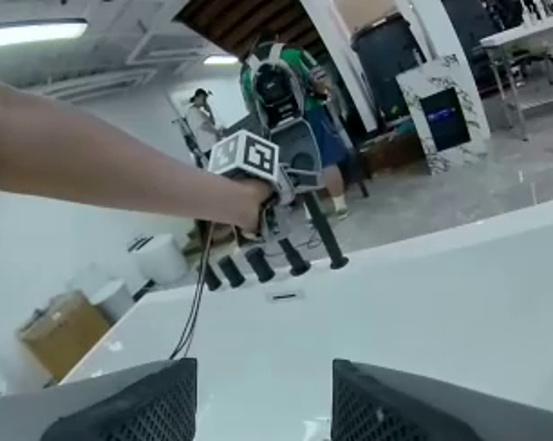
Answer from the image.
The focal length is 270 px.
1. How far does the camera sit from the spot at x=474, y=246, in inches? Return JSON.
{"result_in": 16.9}
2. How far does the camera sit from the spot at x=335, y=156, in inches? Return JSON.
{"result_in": 77.1}
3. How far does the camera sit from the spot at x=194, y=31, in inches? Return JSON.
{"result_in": 128.8}
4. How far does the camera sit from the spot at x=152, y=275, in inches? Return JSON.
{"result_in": 117.0}
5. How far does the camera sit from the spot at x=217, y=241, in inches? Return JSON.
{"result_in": 126.7}
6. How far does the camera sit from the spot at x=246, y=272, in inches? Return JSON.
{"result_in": 87.0}
